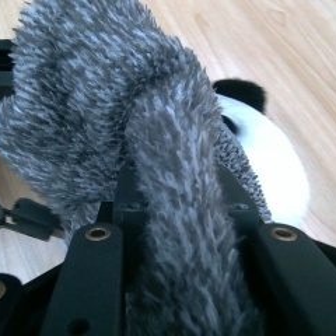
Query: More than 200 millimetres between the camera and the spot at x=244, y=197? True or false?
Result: False
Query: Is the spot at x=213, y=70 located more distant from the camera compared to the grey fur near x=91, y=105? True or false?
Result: True
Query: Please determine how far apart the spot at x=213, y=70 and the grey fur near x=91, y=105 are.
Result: About 182 millimetres.
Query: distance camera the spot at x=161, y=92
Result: 91 millimetres, roughly.
